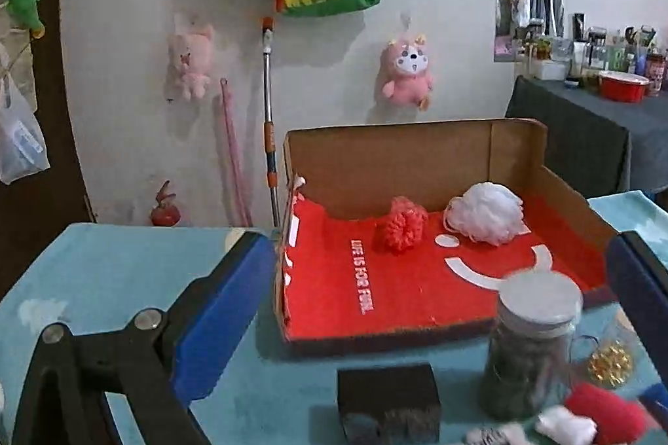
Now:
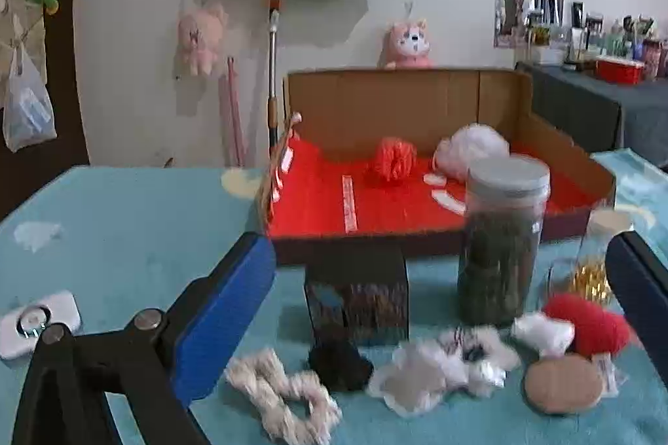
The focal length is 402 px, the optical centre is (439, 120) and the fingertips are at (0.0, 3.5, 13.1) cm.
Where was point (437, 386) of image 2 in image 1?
out of view
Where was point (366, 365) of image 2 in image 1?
out of view
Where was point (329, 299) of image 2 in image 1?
[364, 422]
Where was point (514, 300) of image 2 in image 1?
[539, 396]
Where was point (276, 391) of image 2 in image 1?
out of view
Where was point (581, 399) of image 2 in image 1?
out of view
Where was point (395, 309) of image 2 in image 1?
[428, 425]
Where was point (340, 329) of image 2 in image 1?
[374, 440]
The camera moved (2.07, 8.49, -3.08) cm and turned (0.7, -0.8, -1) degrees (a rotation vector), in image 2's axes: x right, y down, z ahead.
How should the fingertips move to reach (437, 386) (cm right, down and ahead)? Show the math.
In image 1: out of view, so can't triangulate
Depth ≈ 20.6 cm
Right of the camera ≈ -0.1 cm
Down from the camera ≈ 16.2 cm
From the fingertips = (right, down, depth) − fingertips = (-0.1, 16.2, 20.6) − (0.0, 3.5, 13.1) = (-0.1, 12.7, 7.5) cm
Between the fingers? no
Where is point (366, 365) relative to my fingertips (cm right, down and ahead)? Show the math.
In image 1: out of view, so can't triangulate
Depth ≈ 22.3 cm
Right of the camera ≈ -4.7 cm
Down from the camera ≈ 16.0 cm
From the fingertips = (right, down, depth) − fingertips = (-4.7, 16.0, 22.3) − (0.0, 3.5, 13.1) = (-4.7, 12.5, 9.2) cm
Between the fingers? no
